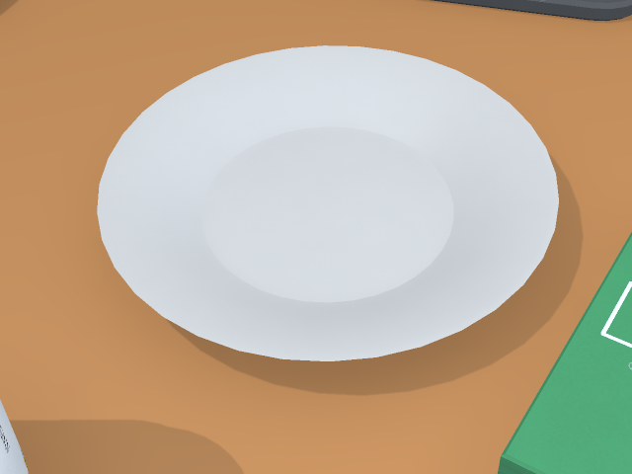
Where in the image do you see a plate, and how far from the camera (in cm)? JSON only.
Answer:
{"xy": [328, 203], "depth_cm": 40.6}

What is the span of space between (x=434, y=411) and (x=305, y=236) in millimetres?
89

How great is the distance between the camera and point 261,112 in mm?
439

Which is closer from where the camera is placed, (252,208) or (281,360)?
(281,360)

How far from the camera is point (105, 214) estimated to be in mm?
384

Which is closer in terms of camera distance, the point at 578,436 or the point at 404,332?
the point at 578,436

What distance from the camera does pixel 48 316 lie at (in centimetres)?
37.5

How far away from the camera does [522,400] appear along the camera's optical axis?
343 mm

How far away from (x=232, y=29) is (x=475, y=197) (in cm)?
16.4

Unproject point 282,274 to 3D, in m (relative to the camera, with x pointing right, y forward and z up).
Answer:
(-0.012, 0.380, -0.014)

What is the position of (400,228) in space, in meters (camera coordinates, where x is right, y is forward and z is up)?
(0.032, 0.395, 0.003)

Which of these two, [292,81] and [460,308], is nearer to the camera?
[460,308]

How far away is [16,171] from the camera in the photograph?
1.412ft

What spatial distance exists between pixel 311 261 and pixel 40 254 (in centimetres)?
10.4

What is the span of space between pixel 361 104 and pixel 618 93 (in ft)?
0.375

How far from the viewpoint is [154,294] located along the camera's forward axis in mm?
356

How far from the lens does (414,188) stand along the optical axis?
41.1 centimetres

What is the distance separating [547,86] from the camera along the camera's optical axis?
460mm
